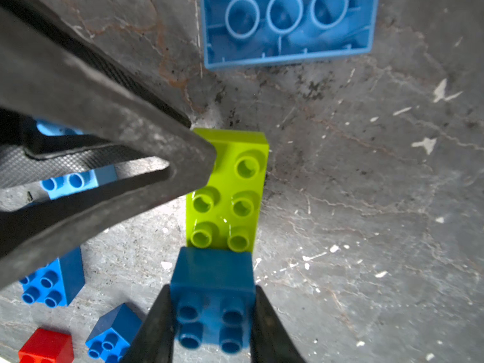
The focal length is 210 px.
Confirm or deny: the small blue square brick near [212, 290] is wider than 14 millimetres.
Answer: Yes.
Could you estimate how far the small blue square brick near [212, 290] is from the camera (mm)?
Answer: The small blue square brick near [212, 290] sits about 78 millimetres away.
